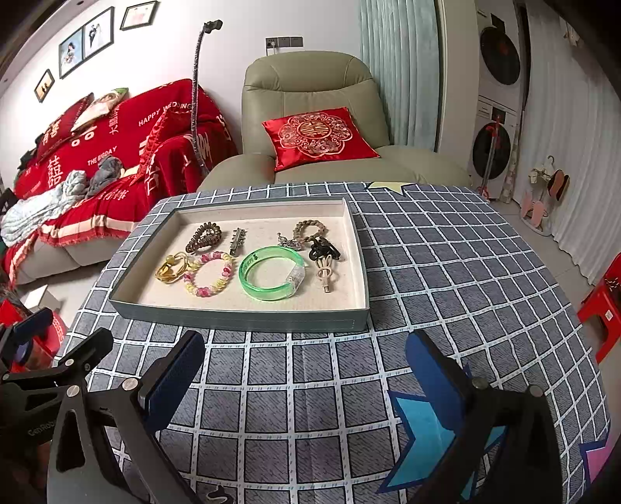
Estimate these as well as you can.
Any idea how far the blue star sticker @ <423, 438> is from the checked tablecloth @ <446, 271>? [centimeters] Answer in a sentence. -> The vector from the blue star sticker @ <423, 438> to the checked tablecloth @ <446, 271> has a length of 20.3 centimeters.
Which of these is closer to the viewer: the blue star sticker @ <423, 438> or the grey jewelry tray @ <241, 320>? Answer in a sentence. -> Looking at the blue star sticker @ <423, 438> and the grey jewelry tray @ <241, 320>, what sits nearer the lens is the blue star sticker.
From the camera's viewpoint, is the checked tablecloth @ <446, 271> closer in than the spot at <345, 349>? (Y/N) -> N
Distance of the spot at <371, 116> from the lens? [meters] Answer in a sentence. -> The z-distance from the camera to the spot at <371, 116> is 1.059 meters.
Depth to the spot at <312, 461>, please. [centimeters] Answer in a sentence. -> The spot at <312, 461> appears at a camera distance of 13.0 centimeters.
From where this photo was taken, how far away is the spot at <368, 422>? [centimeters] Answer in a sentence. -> The distance between the lens and the spot at <368, 422> is 15.0 centimeters.
